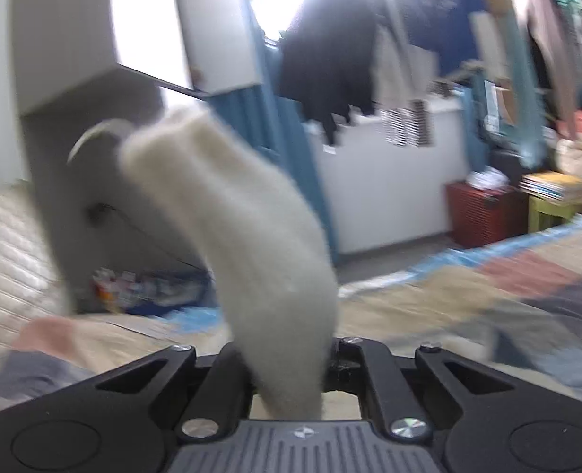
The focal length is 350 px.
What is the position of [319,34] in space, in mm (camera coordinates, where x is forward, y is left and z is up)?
(1209, -101, 776)

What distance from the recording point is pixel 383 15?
147.9 cm

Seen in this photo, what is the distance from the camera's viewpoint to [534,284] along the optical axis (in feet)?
1.963

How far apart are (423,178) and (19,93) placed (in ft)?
7.788

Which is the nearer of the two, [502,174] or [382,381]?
[382,381]

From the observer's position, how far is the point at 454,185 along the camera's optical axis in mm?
2238

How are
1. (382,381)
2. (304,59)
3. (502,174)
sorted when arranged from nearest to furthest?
(382,381) < (304,59) < (502,174)

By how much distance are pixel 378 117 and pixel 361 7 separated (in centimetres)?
113.3

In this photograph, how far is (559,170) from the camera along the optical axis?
1554mm

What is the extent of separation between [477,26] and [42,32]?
1.598 metres

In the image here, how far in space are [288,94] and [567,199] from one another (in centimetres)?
149.8

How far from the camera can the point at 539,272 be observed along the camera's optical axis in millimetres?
632

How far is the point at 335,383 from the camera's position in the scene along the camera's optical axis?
101mm

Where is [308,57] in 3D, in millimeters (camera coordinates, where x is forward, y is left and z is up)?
(1302, -64, 715)

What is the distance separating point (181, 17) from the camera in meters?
1.849

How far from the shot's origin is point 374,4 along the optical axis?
1.096 meters

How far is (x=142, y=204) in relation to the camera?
4.593ft

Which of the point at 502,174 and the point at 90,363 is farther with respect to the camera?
the point at 502,174

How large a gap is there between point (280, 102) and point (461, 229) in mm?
1457

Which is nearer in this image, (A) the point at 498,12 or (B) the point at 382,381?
(B) the point at 382,381

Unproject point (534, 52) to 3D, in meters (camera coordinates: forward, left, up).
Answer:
(1.328, -1.239, 0.957)

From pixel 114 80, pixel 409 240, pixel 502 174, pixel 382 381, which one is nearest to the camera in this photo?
pixel 382 381

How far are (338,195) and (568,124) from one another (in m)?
1.509
